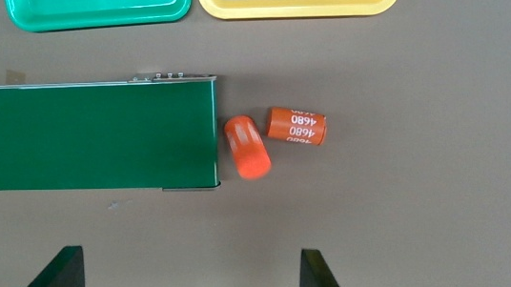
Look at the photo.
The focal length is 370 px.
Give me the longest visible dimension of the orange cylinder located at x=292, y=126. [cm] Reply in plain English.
The maximum extent of the orange cylinder located at x=292, y=126 is roughly 8.3cm.
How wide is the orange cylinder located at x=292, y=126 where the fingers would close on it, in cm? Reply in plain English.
The true width of the orange cylinder located at x=292, y=126 is 4.3cm.
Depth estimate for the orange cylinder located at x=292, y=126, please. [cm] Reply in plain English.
The estimated depth of the orange cylinder located at x=292, y=126 from the camera is 52.0cm.
